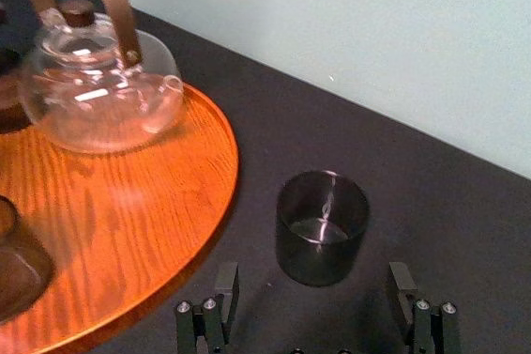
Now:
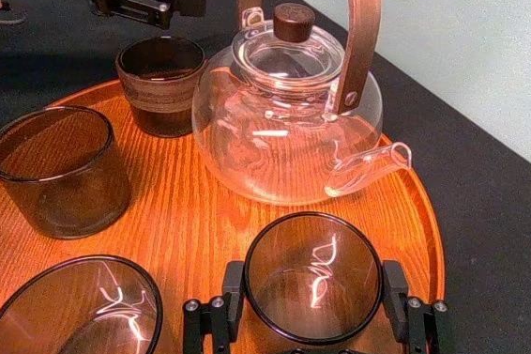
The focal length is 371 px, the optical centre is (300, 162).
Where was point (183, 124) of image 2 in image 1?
[20, 117]
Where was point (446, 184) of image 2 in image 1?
[248, 111]
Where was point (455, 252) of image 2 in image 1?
[256, 150]
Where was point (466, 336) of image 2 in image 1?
[264, 194]
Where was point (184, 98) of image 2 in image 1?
[12, 93]
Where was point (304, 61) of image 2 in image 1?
[97, 39]
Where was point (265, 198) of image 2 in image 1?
[103, 149]
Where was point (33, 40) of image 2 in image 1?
out of view
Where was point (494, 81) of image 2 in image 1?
[272, 31]
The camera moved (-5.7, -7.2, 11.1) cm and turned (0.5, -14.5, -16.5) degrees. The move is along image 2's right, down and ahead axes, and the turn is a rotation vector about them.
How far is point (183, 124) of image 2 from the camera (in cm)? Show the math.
In image 1: (20, 117)
Lens distortion: small
Corrected for the turn = (20, 117) rotated by (-0.5, 14.5, 16.5) degrees = (165, 71)
Disparity in y = 71 − 124 = -53 px
Pixels from centre = 71 − 162 = -91 px
Depth = (focal length × move down − pixels from centre × move ahead) / disparity = (371 × (-7.2) − (-91) × 11.1) / (-53) = (-2671.2 − (-1010.1)) / (-53) = -1661.1 / (-53) = 31.3 cm
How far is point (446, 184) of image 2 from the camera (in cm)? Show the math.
In image 1: (248, 111)
Lens distortion: small
Corrected for the turn = (248, 111) rotated by (-0.5, 14.5, 16.5) degrees = (357, 115)
Disparity in x = 357 − 446 = -89 px
Pixels from centre = 357 − 300 = 57 px
Depth = (focal length × move right − pixels from centre × move ahead) / disparity = (371 × (-5.7) − 57 × 11.1) / (-89) = (-2114.7 − 632.7) / (-89) = -2747.4 / (-89) = 30.9 cm
